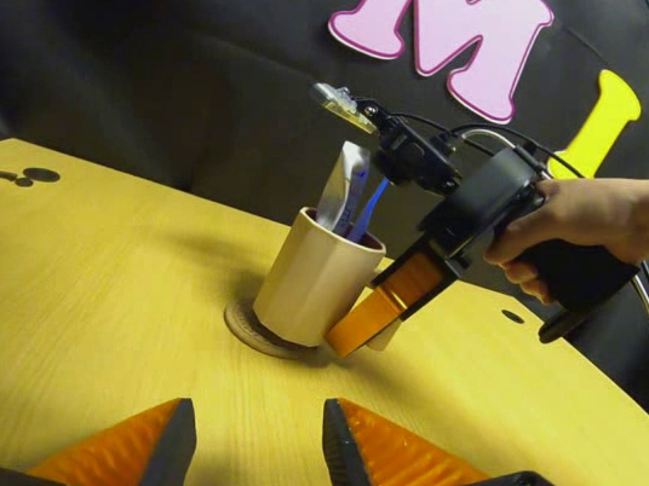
Where along the depth axis is the spot at pixel x=176, y=255, counting from the camera?
A) 0.375 m
B) 0.050 m
C) 0.191 m
D) 0.097 m
A) 0.375 m
Where along the depth axis is the spot at pixel x=340, y=423, counting from the camera?
A) 0.126 m
B) 0.430 m
C) 0.233 m
A) 0.126 m
Where along the depth axis is the spot at pixel x=32, y=325, counting from the camera?
A) 0.405 m
B) 0.088 m
C) 0.871 m
D) 0.189 m
D) 0.189 m
Where along the depth axis is the spot at pixel x=170, y=383, counting from the camera?
A) 0.144 m
B) 0.068 m
C) 0.211 m
D) 0.099 m
C) 0.211 m
Where along the depth axis is the spot at pixel x=499, y=50, counting from the camera?
A) 0.111 m
B) 1.106 m
C) 0.515 m
D) 0.239 m
C) 0.515 m
Where along the depth axis is the spot at pixel x=397, y=444, counting from the camera?
A) 0.205 m
B) 0.111 m
C) 0.060 m
D) 0.032 m
B) 0.111 m
How far off is the spot at pixel x=126, y=470 from whoever took this picture?
A) 0.082 m
B) 0.179 m
C) 0.862 m
D) 0.393 m
A) 0.082 m
